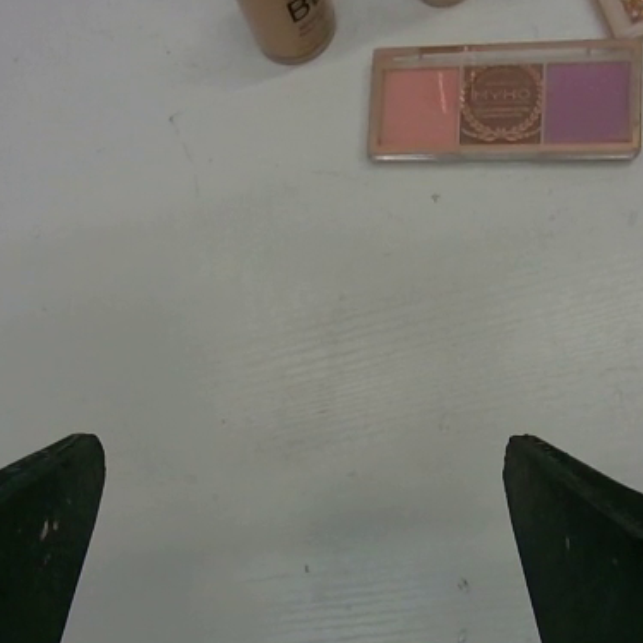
Which direction, right or left, do you sweep the three-shade palette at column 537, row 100 to get it farther from the gripper, as the camera sees it?
Answer:
Right
Is a left pan the correct fix for the three-shade palette being off-centre?
Answer:
No
